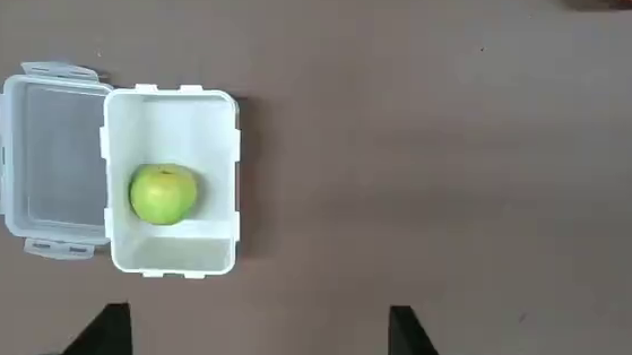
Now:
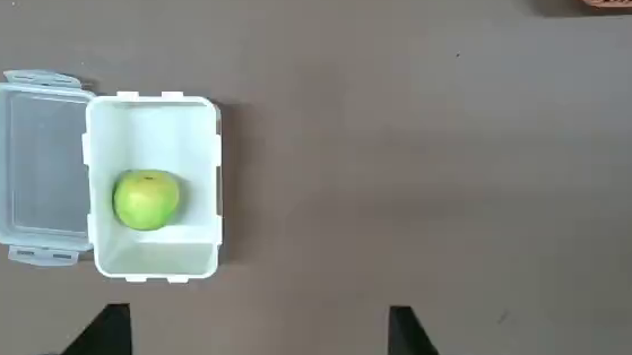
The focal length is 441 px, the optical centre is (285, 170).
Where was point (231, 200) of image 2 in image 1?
[248, 195]
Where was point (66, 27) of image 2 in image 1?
[83, 18]
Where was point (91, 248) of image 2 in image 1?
[107, 242]
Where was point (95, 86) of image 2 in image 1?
[111, 78]
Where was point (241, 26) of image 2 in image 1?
[261, 18]
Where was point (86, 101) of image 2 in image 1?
[104, 94]
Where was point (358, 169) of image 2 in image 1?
[378, 165]
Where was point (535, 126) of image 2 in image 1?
[561, 123]
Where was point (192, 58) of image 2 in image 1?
[211, 50]
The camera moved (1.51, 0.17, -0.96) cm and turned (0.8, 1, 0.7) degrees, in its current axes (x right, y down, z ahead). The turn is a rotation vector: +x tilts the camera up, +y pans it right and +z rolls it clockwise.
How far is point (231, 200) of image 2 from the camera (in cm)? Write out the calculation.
Match in image 1: (248, 195)
Lens distortion: small
Corrected for the turn = (248, 195) rotated by (-0.8, -1, -0.7) degrees = (241, 202)
Parallax in x = 241 − 231 = 10 px
Pixels from centre = 241 − 285 = -44 px
Depth = (focal length × move right − pixels from centre × move ahead) / parallax = (441 × 1.51 − (-44) × (-0.96)) / 10 = (665.91 − 42.24) / 10 = 623.67 / 10 = 62.4 cm
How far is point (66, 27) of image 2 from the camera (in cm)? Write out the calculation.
Match in image 1: (83, 18)
Lens distortion: small
Corrected for the turn = (83, 18) rotated by (-0.8, -1, -0.7) degrees = (73, 26)
Parallax in x = 73 − 66 = 7 px, too small to triangulate
Estimated depth ≈ 58.8 cm
